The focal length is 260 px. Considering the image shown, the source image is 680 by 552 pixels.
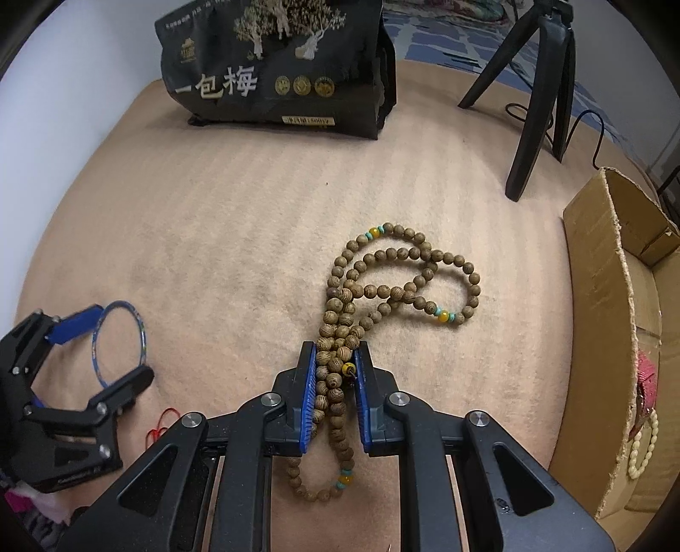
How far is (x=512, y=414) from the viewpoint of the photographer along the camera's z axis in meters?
0.103

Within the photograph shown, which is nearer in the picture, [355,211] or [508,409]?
[508,409]

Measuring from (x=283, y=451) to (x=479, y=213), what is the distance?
17.2 centimetres

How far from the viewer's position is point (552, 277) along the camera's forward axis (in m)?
0.129

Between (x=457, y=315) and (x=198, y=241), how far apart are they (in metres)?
0.169

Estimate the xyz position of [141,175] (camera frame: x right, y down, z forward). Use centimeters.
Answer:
(-20.8, -11.6, 20.8)

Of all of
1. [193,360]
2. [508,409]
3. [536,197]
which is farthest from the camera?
[536,197]

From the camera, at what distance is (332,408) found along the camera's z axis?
4.18 inches

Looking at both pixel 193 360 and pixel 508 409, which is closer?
pixel 508 409

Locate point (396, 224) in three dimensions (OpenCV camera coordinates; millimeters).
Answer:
(38, -35, 154)

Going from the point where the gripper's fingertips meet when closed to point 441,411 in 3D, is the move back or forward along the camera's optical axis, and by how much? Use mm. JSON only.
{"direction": "back", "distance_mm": 18}

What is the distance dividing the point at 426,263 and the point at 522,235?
0.080m

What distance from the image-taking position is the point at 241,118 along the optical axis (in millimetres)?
203

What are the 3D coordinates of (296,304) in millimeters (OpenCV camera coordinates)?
(-21, 12, 140)

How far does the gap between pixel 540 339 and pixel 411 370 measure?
0.276 feet

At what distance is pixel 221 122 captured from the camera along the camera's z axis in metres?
0.223

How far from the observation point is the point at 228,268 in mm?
153

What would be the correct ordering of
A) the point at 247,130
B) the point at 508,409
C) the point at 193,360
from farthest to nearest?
the point at 247,130 → the point at 193,360 → the point at 508,409

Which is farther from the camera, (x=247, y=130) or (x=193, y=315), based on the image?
(x=247, y=130)

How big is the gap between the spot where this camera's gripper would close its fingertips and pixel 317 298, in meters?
0.032

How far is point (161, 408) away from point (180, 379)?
0.026m

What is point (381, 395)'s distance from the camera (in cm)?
7.9

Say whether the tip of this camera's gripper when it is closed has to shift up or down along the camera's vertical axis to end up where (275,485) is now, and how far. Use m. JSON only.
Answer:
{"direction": "down", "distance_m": 0.068}

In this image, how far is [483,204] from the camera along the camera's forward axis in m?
0.155

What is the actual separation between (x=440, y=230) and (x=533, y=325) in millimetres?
83

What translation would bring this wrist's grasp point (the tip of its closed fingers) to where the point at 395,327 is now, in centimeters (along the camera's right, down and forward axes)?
(3.0, -1.3, 0.1)

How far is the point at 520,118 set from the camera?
0.186m
